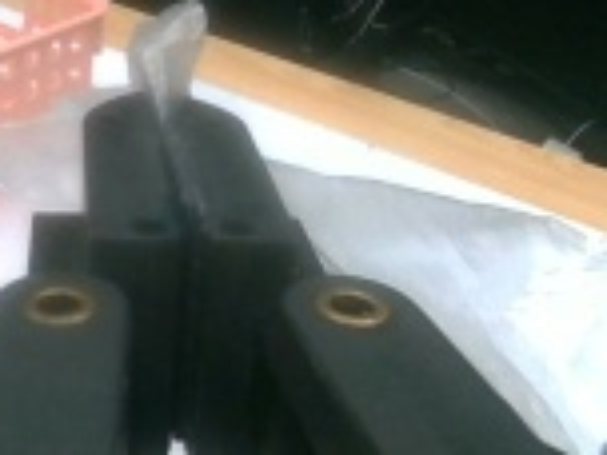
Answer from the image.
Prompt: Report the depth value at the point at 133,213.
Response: Seen from the camera, the point at 133,213 lies at a depth of 8.3 cm.

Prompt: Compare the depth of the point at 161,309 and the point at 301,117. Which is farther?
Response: Checking the point at 161,309 against the point at 301,117, the farther from the camera turns out to be the point at 301,117.

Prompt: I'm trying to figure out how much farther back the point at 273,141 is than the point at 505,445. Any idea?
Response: Compared with the point at 505,445, the point at 273,141 is farther from the lens by 42.5 cm.

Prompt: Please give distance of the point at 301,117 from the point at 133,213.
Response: The real-world distance between the point at 301,117 and the point at 133,213 is approximately 44.9 cm.

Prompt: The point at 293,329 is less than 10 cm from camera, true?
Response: yes

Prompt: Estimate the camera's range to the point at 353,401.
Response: Looking through the camera, the point at 353,401 is about 6.5 cm away.

